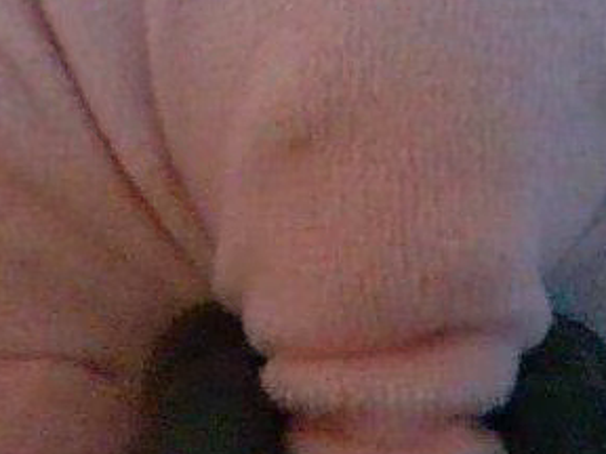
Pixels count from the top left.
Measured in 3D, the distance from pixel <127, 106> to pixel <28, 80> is 10 millimetres.
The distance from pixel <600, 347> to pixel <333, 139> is 33 millimetres.
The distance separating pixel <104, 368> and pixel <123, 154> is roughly 27 millimetres.
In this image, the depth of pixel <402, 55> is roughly 62 millimetres.
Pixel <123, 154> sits 84 millimetres from the camera.
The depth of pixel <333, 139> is 64 millimetres.
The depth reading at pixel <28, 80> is 82 millimetres.
